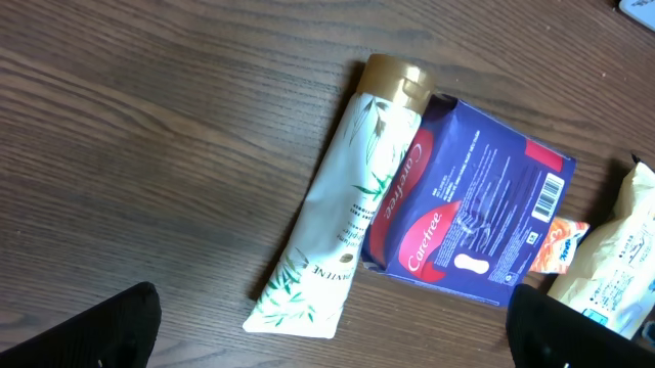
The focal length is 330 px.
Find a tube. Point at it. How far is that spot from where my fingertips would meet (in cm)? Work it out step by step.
Where the fingertips would meet: at (325, 302), depth ≈ 9.5 cm
Tube: at (299, 308), depth ≈ 23.3 cm
Forward = object depth - fingertip depth = 23.3 - 9.5 = 13.8 cm
Right of the fingertips ≈ -2.0 cm
Down from the fingertips ≈ 5.3 cm
Total distance = sqrt(forward^2 + right^2 + down^2) = sqrt(13.8^2 + (-2.0)^2 + 5.3^2) = 14.9 cm
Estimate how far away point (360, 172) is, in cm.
20.7
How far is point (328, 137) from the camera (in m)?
0.24
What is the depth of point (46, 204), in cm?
20.9
